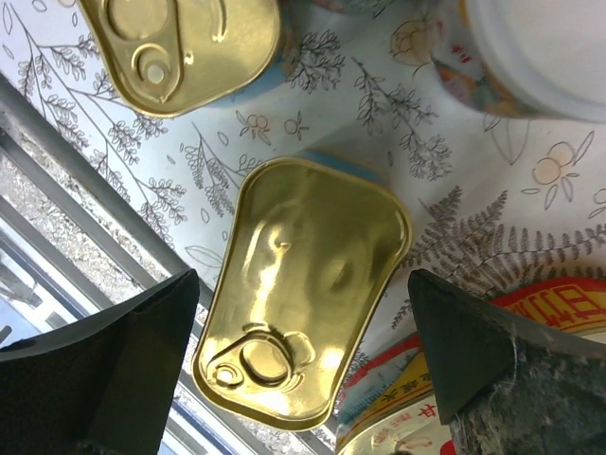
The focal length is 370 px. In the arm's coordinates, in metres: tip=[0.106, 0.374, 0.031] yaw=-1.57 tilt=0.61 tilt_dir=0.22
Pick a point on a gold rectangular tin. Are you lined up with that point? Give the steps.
Gold rectangular tin: at (320, 239)
Spot straight below the gripper: (304, 278)
Gap right in the image ≈ 0.010 m
Gap up in the image ≈ 0.024 m
Image right, in the arm's axes = (cos(yaw), sin(yaw)) = (cos(-1.57), sin(-1.57)) = (0.001, -1.000)
Image up, in the arm's axes = (-sin(yaw), cos(yaw)) = (1.000, 0.001)
Move = gap right × image right + gap up × image up = 0.010 × (0.001, -1.000) + 0.024 × (1.000, 0.001) = (0.024, -0.010) m
Goal = tip + move = (0.106, 0.374) + (0.024, -0.010) = (0.130, 0.364) m
Length of the move = √(0.024² + (-0.010)²) = 0.026 m
Lined up (within 0.02 m)? 0.026 ≥ 0.02, so no
